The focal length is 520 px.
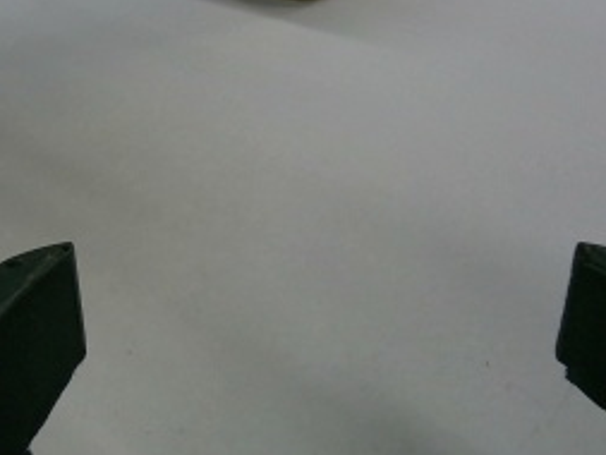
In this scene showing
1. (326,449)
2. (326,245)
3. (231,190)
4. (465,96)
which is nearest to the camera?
(326,449)

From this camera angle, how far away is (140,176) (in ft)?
0.678

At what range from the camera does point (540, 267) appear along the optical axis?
0.169 m

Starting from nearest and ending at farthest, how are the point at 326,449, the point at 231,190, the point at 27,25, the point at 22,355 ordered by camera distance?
1. the point at 22,355
2. the point at 326,449
3. the point at 231,190
4. the point at 27,25

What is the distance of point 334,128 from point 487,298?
98 mm

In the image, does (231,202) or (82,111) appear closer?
(231,202)

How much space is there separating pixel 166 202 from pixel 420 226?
94mm

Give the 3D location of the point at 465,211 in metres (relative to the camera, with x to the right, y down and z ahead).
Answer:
(0.057, -0.005, 0.187)

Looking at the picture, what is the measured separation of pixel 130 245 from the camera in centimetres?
18.2

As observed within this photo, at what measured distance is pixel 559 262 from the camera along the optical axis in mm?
170

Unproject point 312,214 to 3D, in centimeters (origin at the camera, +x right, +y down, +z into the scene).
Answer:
(0.3, -0.5, 18.8)

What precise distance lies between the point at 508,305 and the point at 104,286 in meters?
0.129

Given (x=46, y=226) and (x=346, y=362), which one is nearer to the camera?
(x=346, y=362)

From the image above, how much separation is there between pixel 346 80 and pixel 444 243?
0.105 m

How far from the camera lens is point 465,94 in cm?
23.4

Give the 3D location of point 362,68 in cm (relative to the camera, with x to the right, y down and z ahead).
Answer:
(2.9, -7.7, 25.3)

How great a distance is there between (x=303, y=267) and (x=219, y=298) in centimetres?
2.9

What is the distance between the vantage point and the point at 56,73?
0.265 metres

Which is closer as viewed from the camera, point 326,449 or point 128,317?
point 326,449

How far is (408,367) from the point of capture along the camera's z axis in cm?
14.7

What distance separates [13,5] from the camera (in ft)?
1.070

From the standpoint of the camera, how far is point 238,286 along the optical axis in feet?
0.552

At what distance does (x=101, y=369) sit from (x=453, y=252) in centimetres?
11.6
